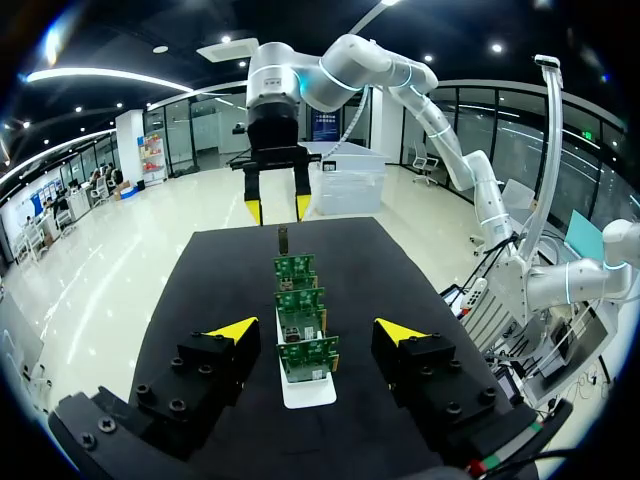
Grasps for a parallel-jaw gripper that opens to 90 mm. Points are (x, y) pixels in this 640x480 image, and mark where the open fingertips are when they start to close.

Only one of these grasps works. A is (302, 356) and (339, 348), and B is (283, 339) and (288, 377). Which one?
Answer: B

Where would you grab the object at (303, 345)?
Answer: [[273, 364], [342, 346]]

